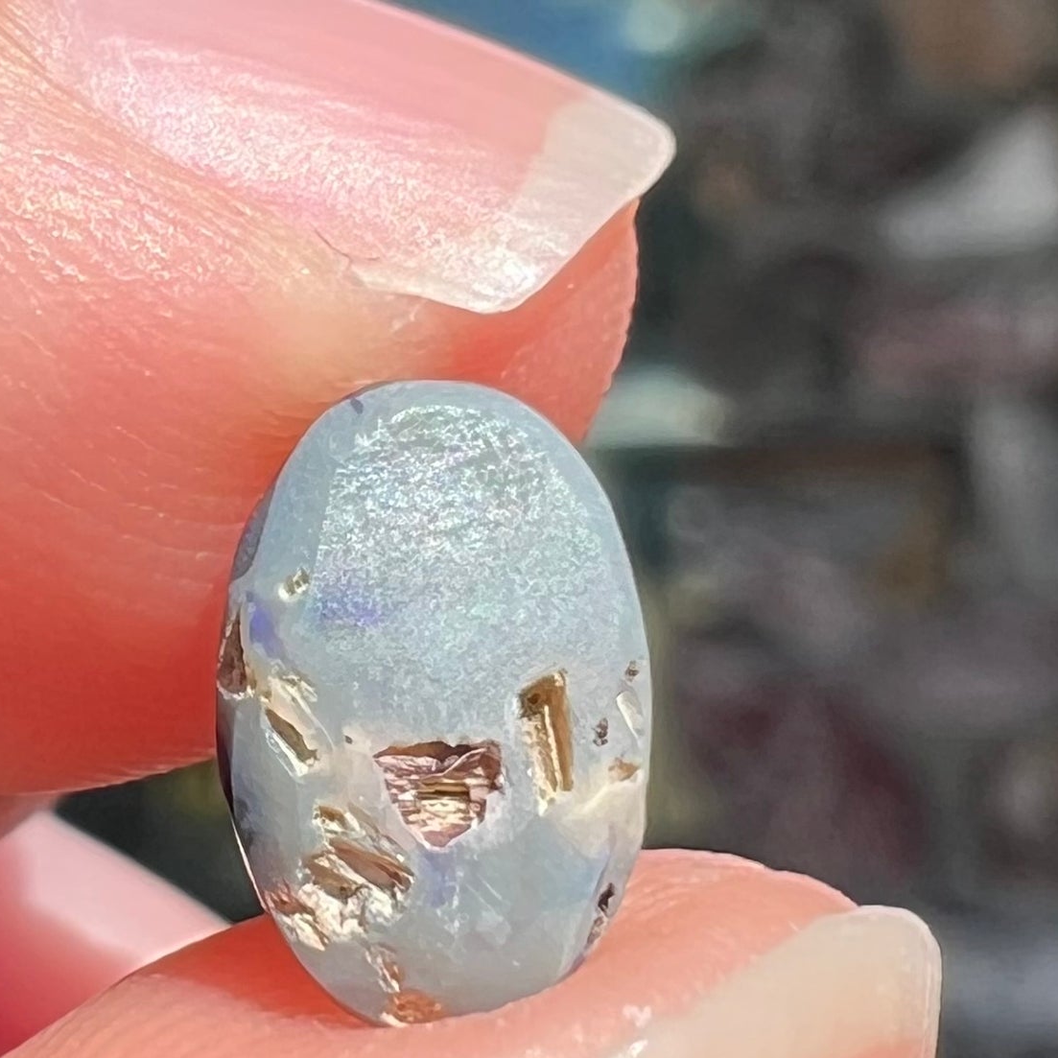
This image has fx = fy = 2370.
### What's the depth of the oval gemstone in this frame? Use mm.
40 millimetres

### Pixel (51, 216) is how far from the camera? Use mm.
42 millimetres

### I'm checking: pixel (174, 78) further than 80 millimetres from the camera? (yes/no)
no

### Does pixel (563, 344) fall at a range of less than 23 millimetres from the camera? (yes/no)
no

### Let me know the depth of pixel (768, 923). Use mm.
44 millimetres

